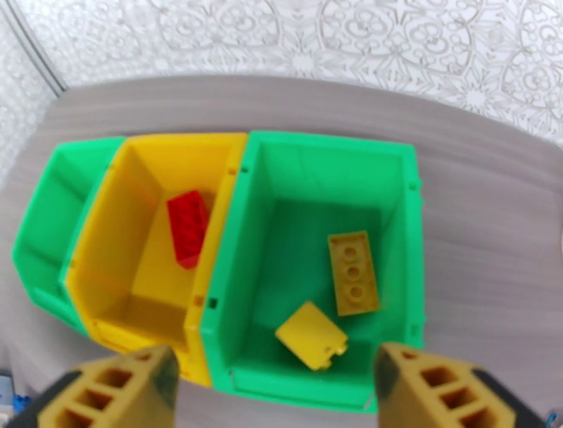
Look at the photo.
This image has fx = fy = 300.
From where the camera stands, is pixel (395, 211) or the red lego at pixel (188, 227) closer? Use a full sentence.
Comparing pixel (395, 211) and the red lego at pixel (188, 227), the smaller distance from the camera belongs to pixel (395, 211).
What's the depth of pixel (203, 183) in this frame? Use a full sentence.
The distance from the camera to pixel (203, 183) is 0.267 meters.
Camera distance of pixel (239, 150)? Use a full sentence.
From the lens, pixel (239, 150) is about 0.205 meters away.
checking depth order, pixel (378, 286) or pixel (331, 381) nearer the camera? Use a full sentence.
For pixel (378, 286) versus pixel (331, 381), closer to the camera is pixel (331, 381).
Estimate depth: pixel (426, 40). Use a full sentence.
The depth of pixel (426, 40) is 0.265 meters.
What's the z-distance of pixel (110, 357) from the camera? Use a full sentence.
The camera is separated from pixel (110, 357) by 0.224 meters.
Could you work out the distance between pixel (378, 286) and the red lego at pixel (188, 227)? Use a full sentence.
Taking depth into account, pixel (378, 286) and the red lego at pixel (188, 227) are 0.163 meters apart.
Determine the distance from pixel (110, 357) to pixel (426, 40). Use a full sentence.
The real-world distance between pixel (110, 357) and pixel (426, 40) is approximately 0.487 meters.
